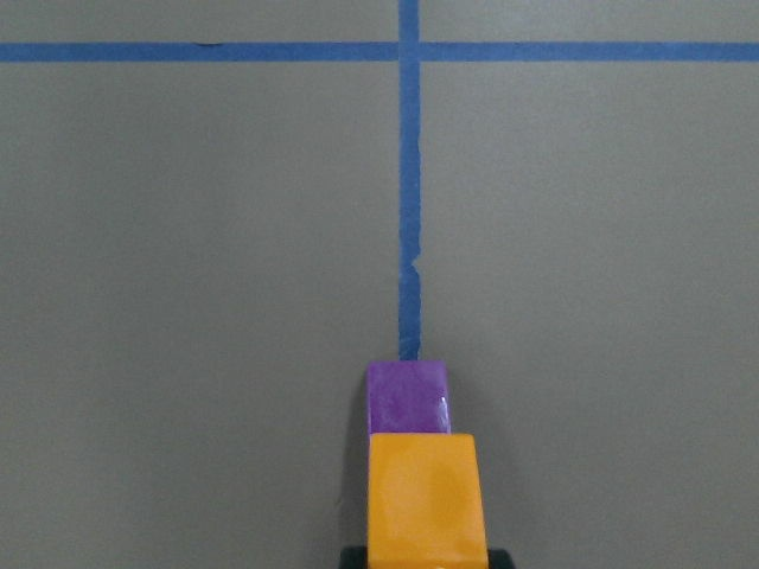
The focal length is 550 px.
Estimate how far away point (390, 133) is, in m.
0.256
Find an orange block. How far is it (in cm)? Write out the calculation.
Position in the image: (425, 498)
Edge pixels: (369, 501), (480, 501)
Size in the image = 480 - 369 = 111 px
Real size ≈ 3.5 cm
Distance = focal length * real size / size in the image = 550 * 3.5 / 111 = 17.3 cm
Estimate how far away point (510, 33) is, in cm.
26.5
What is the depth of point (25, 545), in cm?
22.5
